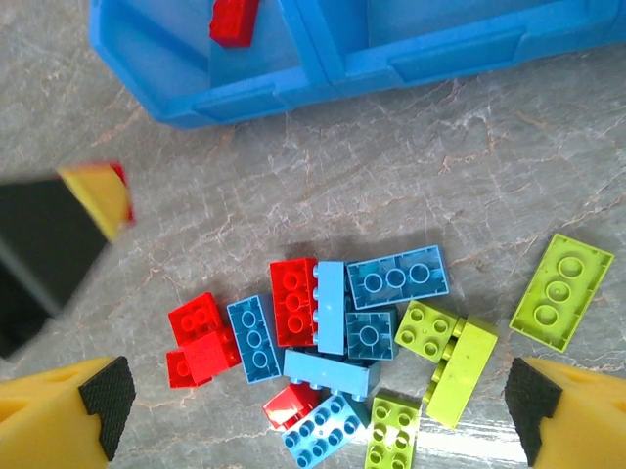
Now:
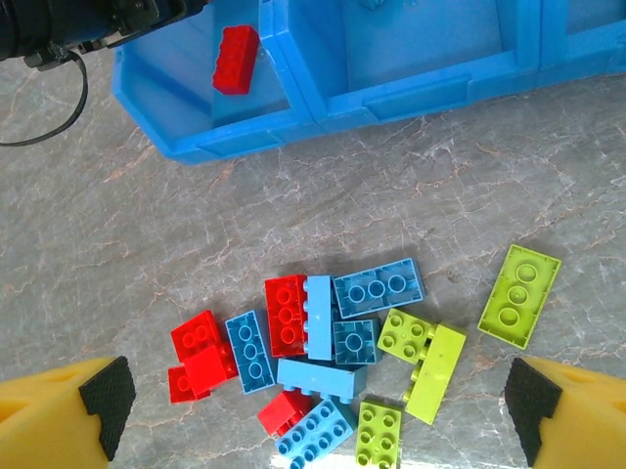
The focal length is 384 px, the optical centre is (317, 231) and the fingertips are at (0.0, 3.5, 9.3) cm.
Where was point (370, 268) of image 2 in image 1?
[389, 254]
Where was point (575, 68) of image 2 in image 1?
out of view
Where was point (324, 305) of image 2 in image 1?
[336, 294]
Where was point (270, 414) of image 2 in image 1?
[276, 408]
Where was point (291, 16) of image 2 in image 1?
out of view
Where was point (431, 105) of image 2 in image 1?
[470, 64]
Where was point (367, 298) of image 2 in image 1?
[385, 288]
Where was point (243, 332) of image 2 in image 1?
[246, 318]
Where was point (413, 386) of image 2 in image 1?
[434, 387]
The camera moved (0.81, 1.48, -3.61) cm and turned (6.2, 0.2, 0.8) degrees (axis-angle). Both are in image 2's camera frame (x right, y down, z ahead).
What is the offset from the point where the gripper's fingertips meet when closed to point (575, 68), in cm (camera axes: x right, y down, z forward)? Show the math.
In image 1: out of view, so can't triangulate
Depth by eye ≈ 23.7 cm
Right of the camera ≈ 16.2 cm
Down from the camera ≈ -10.2 cm
From the fingertips = (right, down, depth) − fingertips = (16.2, -10.2, 23.7) − (0.0, 3.5, 9.3) = (16.2, -13.7, 14.4) cm
Would the fingertips close on that exact spot? no
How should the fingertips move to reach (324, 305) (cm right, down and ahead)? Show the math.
In image 1: (336, 294)
Lens distortion: small
Corrected for the turn = (336, 294) rotated by (-6.2, -0.2, -0.8) degrees = (336, 337)
Disparity in y = 337 − 305 = 32 px
Pixels from centre = 337 − 231 = 106 px
Depth = (focal length × move down − pixels from centre × move ahead) ÷ disparity = (384 × 1.48 − 106 × (-3.61)) ÷ 32 = (568.32 − (-382.66)) ÷ 32 = 950.98 ÷ 32 = 29.7 cm
Right of the camera = (x − centre x) × depth ÷ focal length = (324 − 317) × 29.7 ÷ 384 = 0.5 cm
Down from the camera = (y − centre y) × depth ÷ focal length = (305 − 231) × 29.7 ÷ 384 = 5.7 cm
From the fingertips = (right, down, depth) − fingertips = (0.5, 5.7, 29.7) − (0.0, 3.5, 9.3) = (0.5, 2.2, 20.4) cm
Would the fingertips close on that exact spot? no
